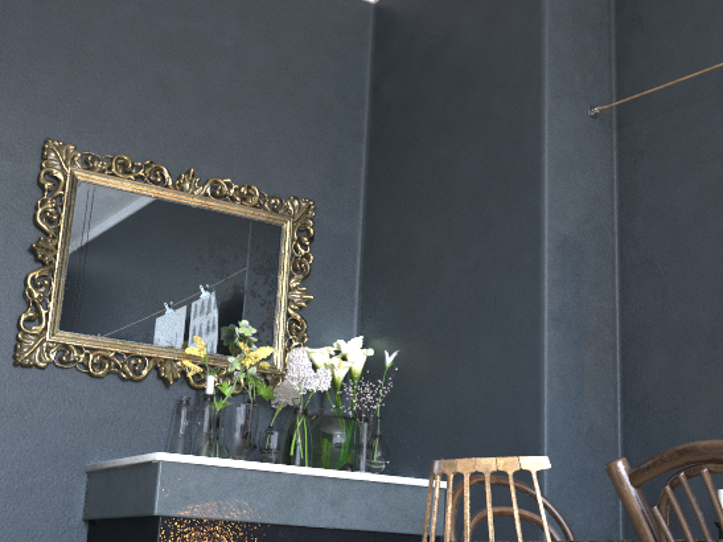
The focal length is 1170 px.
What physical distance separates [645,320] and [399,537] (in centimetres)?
102

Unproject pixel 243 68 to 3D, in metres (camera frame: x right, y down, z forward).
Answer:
(-0.45, -0.77, 4.44)

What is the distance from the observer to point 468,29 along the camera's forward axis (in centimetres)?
418

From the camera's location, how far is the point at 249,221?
14.1 ft

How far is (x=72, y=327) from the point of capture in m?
3.88

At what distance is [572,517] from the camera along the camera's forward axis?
11.3 ft

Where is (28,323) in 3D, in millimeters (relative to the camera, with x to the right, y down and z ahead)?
(-1078, 168, 3827)

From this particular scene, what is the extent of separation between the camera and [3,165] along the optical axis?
388cm

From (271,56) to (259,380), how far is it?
4.12 ft

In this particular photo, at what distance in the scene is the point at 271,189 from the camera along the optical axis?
173 inches

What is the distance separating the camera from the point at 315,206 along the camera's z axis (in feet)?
14.6

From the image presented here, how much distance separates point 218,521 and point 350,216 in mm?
1529

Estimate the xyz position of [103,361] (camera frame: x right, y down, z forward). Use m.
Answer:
(-0.85, 0.30, 3.90)

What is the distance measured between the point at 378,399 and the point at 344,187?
863mm

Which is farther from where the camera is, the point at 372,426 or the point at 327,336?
the point at 327,336

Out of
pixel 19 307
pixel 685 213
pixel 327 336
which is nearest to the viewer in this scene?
pixel 685 213

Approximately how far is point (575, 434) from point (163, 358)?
55.7 inches

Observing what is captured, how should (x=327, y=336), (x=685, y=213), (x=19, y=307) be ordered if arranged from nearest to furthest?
(x=685, y=213) → (x=19, y=307) → (x=327, y=336)

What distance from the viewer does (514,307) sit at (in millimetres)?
3670

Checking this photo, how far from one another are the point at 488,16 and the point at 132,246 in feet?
4.84

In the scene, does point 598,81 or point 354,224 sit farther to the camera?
point 354,224

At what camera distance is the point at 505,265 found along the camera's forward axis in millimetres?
3749

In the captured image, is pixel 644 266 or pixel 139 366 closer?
pixel 644 266
